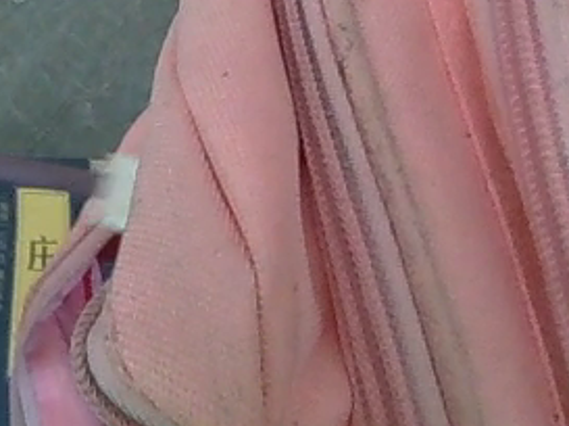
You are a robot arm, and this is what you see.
- need distance pixel (246, 266) to pixel (355, 147)
Use millimeters. Just the number.
= 26
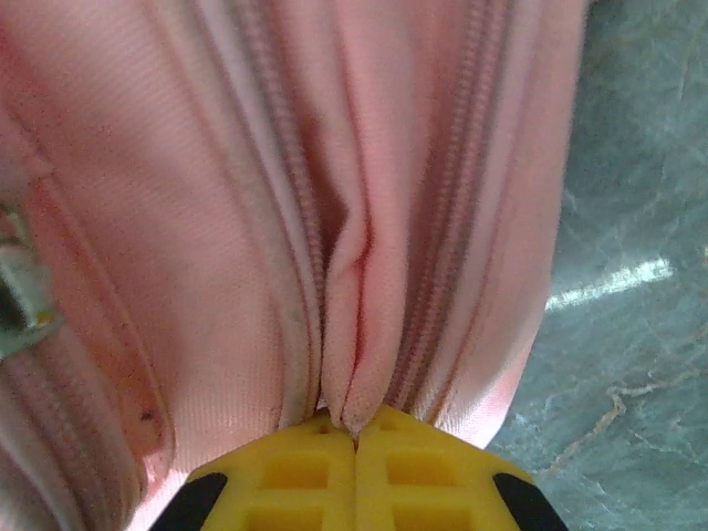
- need distance pixel (683, 375) to pixel (491, 111)
Use millimeters. Just the number.
= 107
